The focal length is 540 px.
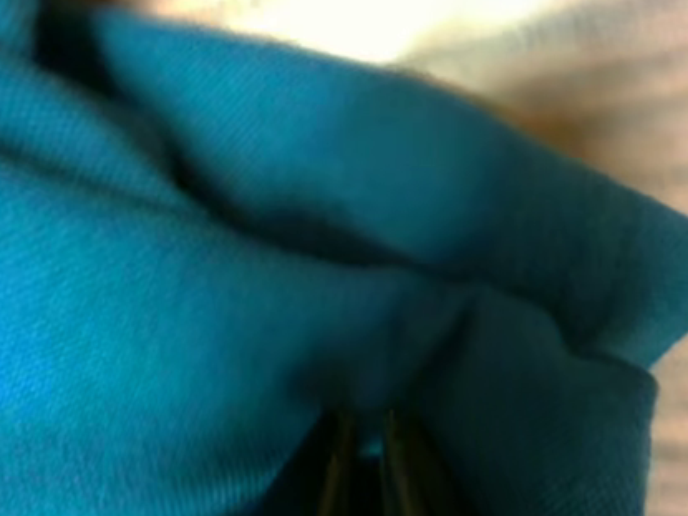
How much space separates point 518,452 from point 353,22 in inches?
3.08

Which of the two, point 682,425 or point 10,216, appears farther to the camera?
point 682,425

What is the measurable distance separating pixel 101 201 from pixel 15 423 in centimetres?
3.8

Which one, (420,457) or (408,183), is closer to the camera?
(420,457)

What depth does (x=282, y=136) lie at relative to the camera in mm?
98

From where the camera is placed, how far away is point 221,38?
9.8 cm

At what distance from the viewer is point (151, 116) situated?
0.102 m

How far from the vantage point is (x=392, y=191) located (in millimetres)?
96

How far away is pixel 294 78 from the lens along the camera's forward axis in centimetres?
9.7

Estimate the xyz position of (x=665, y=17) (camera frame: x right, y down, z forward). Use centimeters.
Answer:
(5.5, -4.1, 8.7)

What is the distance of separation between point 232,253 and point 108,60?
4.6cm

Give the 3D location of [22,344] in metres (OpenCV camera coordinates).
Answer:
(-0.050, 0.013, 0.087)

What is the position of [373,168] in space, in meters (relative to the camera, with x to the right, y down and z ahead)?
(0.005, -0.016, 0.096)

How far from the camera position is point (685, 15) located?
0.284 feet

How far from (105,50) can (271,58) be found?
3.2 cm

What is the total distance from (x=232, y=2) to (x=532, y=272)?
0.076 meters

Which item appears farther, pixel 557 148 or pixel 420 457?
pixel 557 148

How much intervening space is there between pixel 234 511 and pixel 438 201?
0.064 meters

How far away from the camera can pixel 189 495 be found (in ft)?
0.301

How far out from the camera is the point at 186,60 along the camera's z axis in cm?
9.9

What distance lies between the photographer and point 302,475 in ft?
0.225
